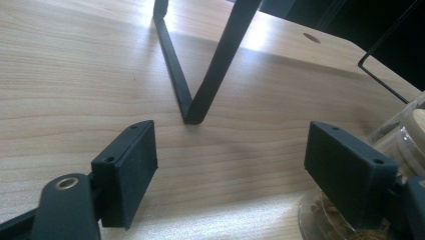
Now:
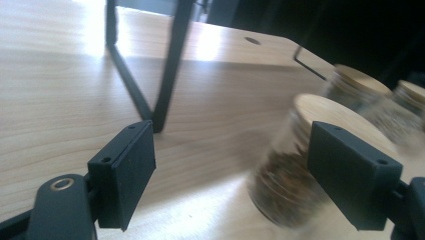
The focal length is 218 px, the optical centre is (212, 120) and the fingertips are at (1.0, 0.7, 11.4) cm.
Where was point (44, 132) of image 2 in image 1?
[66, 100]
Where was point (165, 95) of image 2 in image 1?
[212, 81]
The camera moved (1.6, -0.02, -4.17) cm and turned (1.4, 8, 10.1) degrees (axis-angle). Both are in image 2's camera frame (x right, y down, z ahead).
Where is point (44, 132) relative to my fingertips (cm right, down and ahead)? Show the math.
Match in image 1: (66, 100)
Lens distortion: small
Corrected for the turn = (66, 100) rotated by (-1.4, -8, -10.1) degrees = (16, 135)
Shift in x = 16 - 44 = -28 px
Pixels from centre = 16 - 212 = -196 px
Depth = (focal length * move right - pixels from centre * move ahead) / shift = (218 * 1.6 - (-196) * (-4.17)) / (-28) = (348.8 - 817.32) / (-28) = -468.52 / (-28) = 16.7 cm
Right of the camera: about -13.0 cm
Down from the camera: about 1.0 cm
From the fingertips = (right, down, depth) - fingertips = (-13.0, 1.0, 16.7) - (1.0, 0.7, 11.4) = (-14.0, 0.3, 5.3) cm
Between the fingers? no
